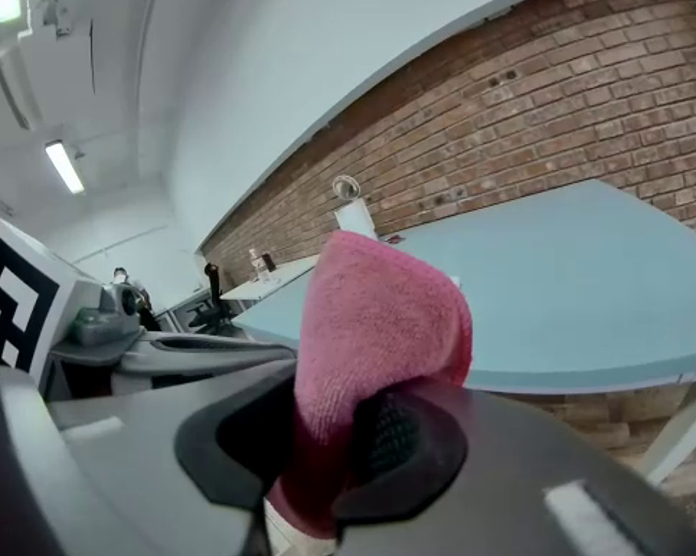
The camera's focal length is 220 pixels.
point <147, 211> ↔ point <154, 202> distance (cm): 19.8
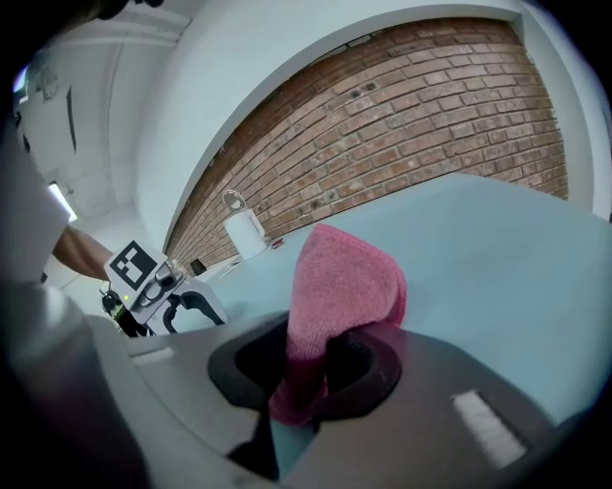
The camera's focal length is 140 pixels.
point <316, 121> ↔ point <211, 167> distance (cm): 79.1
